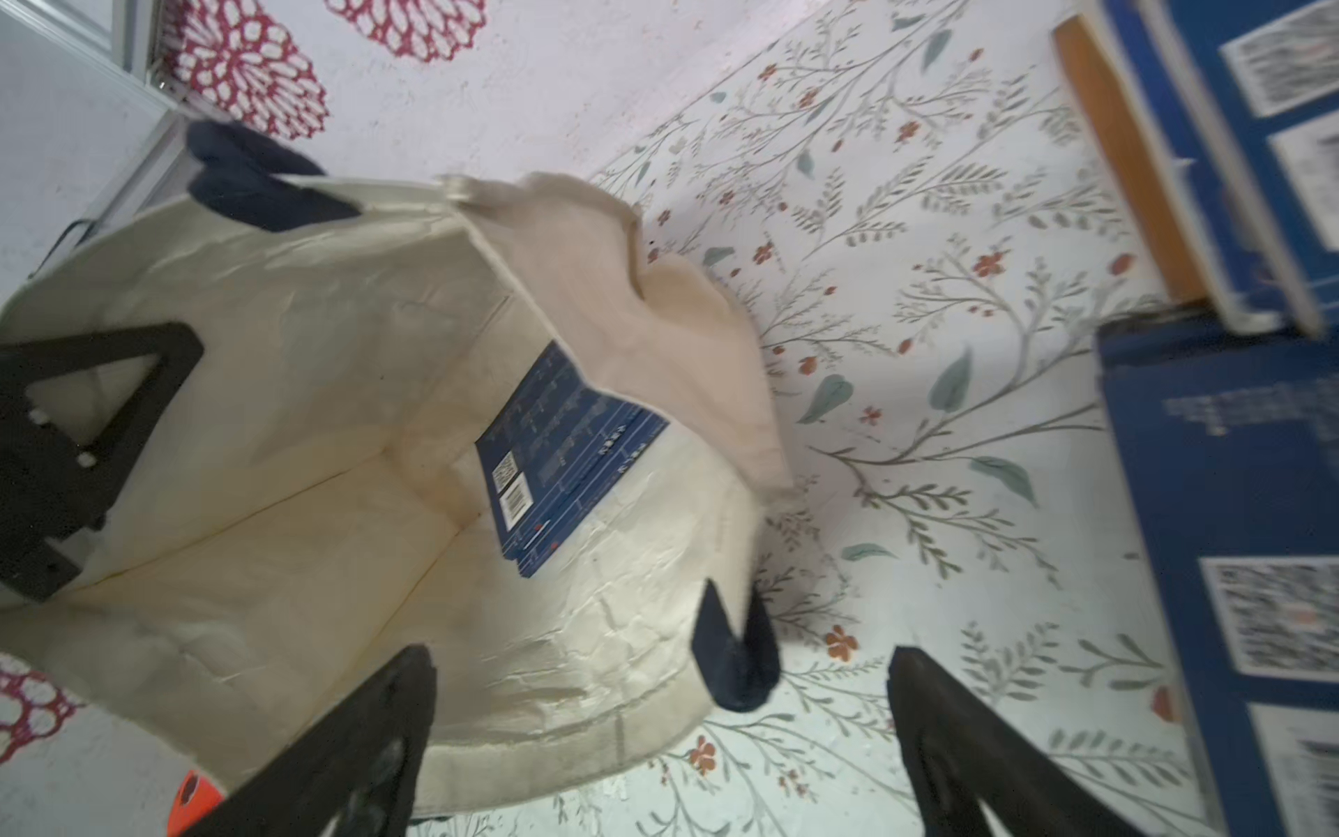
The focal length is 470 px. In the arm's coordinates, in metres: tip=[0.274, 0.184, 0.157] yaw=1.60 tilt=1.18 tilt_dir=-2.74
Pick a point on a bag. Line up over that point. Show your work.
Bag: pixel (178, 608)
Going straight down, the gripper lands at: (907, 707)
Offset right in the picture ≈ -0.277 m
Offset up in the picture ≈ 0.039 m
Picture right, in the arm's axes = (cos(yaw), sin(yaw)) = (cos(1.60), sin(1.60)) = (-0.029, 1.000)
Picture up, in the arm's axes = (-sin(yaw), cos(yaw)) = (-1.000, -0.029)
Move = offset right * picture right + offset up * picture up = -0.277 * (-0.029, 1.000) + 0.039 * (-1.000, -0.029) = (-0.031, -0.278) m
Goal = tip + move = (0.274, 0.184) + (-0.031, -0.278) = (0.243, -0.094) m
Length of the move = sqrt((-0.031)^2 + (-0.278)^2) = 0.280 m
Already lined up (within 0.02 m)? 0.280 >= 0.02, so no
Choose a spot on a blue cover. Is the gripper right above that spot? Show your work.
Blue cover: pixel (1201, 33)
Going straight down, the gripper lands at: (907, 707)
Offset right in the picture ≈ 0.148 m
Offset up in the picture ≈ 0.152 m
Picture right, in the arm's axes = (cos(yaw), sin(yaw)) = (cos(1.60), sin(1.60)) = (-0.029, 1.000)
Picture up, in the arm's axes = (-sin(yaw), cos(yaw)) = (-1.000, -0.029)
Move = offset right * picture right + offset up * picture up = 0.148 * (-0.029, 1.000) + 0.152 * (-1.000, -0.029) = (-0.156, 0.144) m
Goal = tip + move = (0.274, 0.184) + (-0.156, 0.144) = (0.118, 0.328) m
Length of the move = sqrt((-0.156)^2 + 0.144^2) = 0.212 m
Lined up (within 0.02 m)? 0.212 >= 0.02, so no
